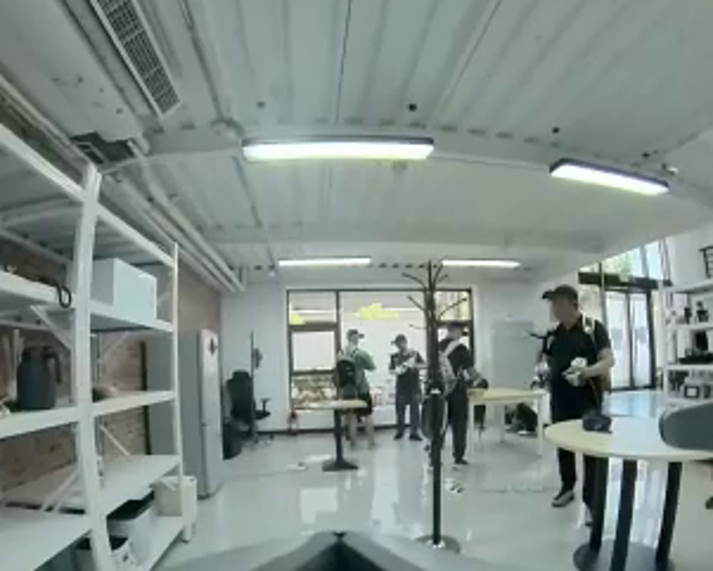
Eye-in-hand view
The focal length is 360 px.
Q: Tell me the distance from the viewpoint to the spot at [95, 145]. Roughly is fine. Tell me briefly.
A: The depth is 6 feet.
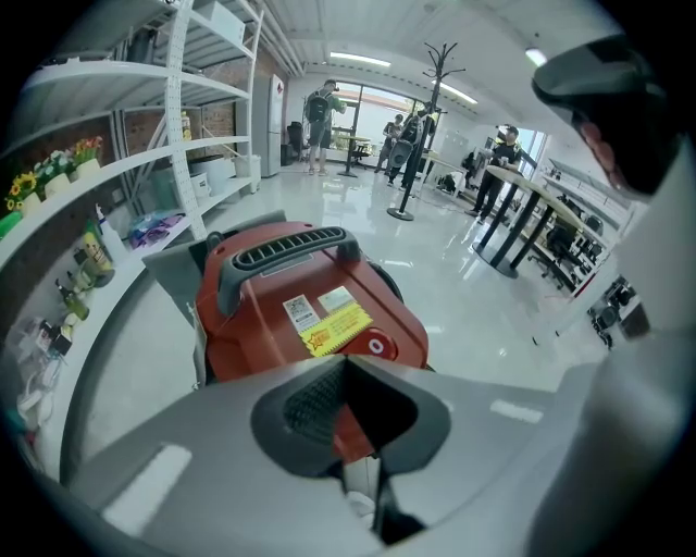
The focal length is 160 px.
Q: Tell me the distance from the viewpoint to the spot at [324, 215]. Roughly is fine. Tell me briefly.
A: The depth is 4 feet.
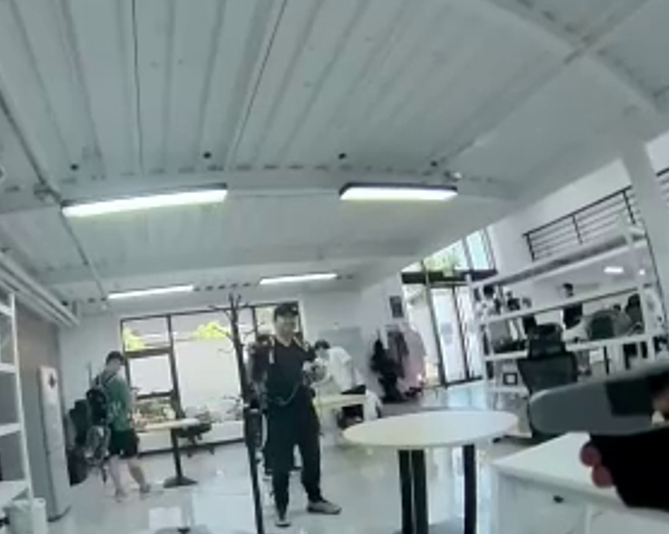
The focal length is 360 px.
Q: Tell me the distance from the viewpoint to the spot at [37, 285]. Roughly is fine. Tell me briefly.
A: The depth is 10 feet.
